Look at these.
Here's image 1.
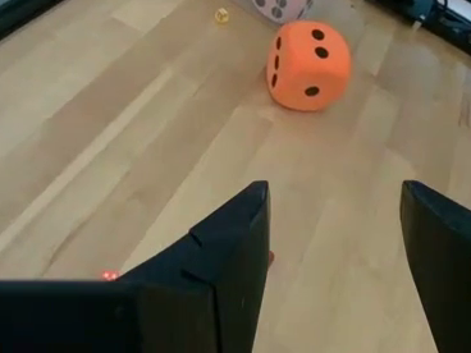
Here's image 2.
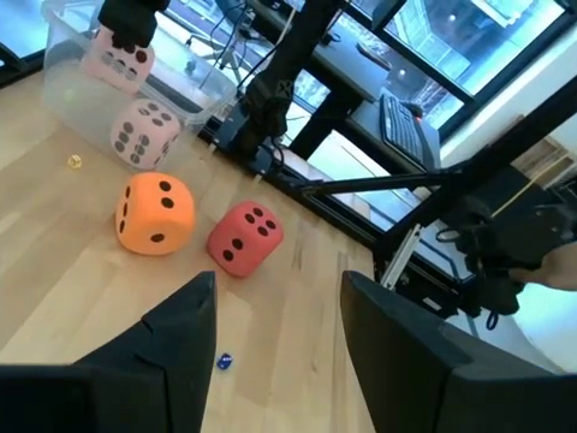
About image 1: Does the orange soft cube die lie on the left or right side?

Right.

